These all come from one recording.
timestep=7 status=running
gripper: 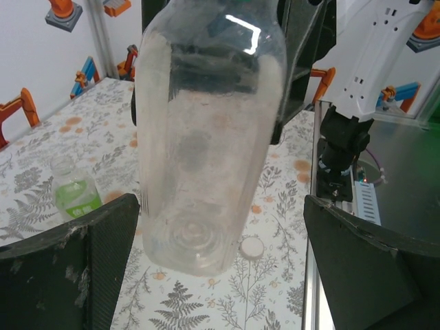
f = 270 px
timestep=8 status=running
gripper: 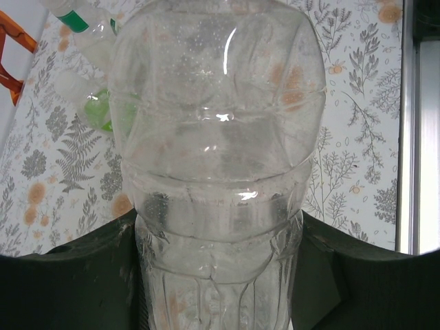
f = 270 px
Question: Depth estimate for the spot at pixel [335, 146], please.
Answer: 35.2 centimetres.

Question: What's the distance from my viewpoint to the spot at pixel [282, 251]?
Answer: 10.2 centimetres.

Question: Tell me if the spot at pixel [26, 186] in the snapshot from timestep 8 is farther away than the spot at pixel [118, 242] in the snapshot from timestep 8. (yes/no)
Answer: Yes.

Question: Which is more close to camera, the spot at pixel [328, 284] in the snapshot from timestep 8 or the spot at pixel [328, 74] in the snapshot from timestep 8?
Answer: The spot at pixel [328, 284] in the snapshot from timestep 8.

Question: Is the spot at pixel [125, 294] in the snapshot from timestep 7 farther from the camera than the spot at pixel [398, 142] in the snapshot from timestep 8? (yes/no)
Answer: Yes.

